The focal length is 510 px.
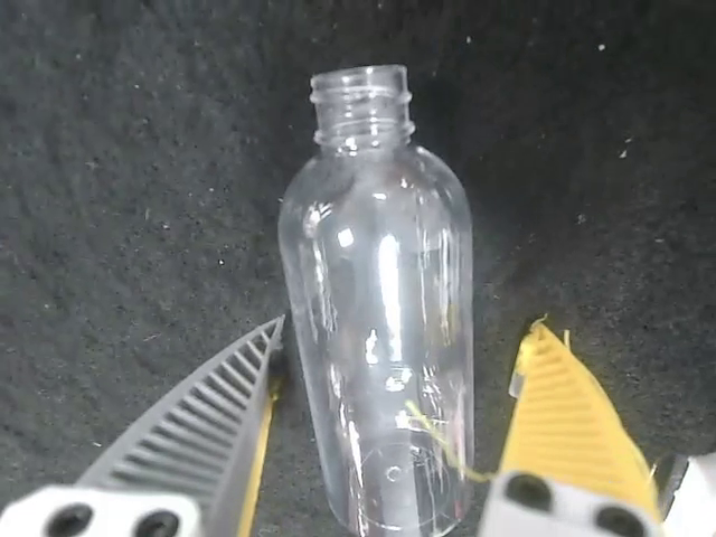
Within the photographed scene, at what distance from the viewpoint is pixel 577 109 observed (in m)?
0.126

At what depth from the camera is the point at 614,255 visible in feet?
0.457

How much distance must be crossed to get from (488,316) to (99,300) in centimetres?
12.0

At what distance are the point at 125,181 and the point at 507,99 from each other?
4.17 inches

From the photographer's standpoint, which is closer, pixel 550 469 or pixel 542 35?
pixel 550 469

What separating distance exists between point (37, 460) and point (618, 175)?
21.3 centimetres

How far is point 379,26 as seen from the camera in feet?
0.406

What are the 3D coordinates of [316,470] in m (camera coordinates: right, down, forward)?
(-0.010, 0.072, 0.178)

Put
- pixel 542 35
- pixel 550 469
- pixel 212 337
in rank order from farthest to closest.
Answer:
pixel 212 337 > pixel 542 35 > pixel 550 469

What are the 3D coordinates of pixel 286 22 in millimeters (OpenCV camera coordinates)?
(-14, -59, 126)

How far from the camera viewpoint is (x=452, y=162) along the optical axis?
134 millimetres

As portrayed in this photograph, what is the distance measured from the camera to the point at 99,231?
151 millimetres

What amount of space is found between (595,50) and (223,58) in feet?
0.299

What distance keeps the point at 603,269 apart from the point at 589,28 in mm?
62

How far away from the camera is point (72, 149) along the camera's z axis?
0.143 metres

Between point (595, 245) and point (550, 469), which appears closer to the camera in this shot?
point (550, 469)

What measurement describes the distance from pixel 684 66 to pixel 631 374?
8.6cm

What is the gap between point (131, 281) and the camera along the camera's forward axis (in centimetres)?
15.6

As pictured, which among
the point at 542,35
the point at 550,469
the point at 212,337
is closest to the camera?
the point at 550,469

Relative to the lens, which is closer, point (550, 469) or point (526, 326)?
point (550, 469)

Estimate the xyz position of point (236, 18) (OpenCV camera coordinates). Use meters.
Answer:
(-0.027, -0.060, 0.127)

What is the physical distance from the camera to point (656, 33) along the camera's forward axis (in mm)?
118

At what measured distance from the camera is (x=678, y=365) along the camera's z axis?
0.150 metres
